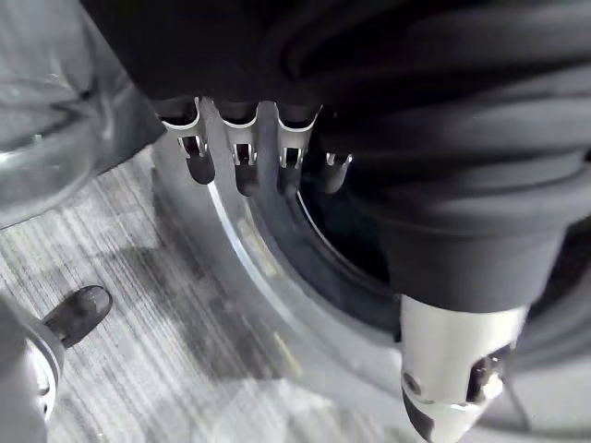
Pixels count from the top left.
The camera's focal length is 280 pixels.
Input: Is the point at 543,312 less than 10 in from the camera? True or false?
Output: True.
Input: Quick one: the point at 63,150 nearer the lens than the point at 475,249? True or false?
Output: False.
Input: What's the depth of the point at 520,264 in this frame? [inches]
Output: 2.4
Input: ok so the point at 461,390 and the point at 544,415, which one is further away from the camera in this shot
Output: point at 544,415
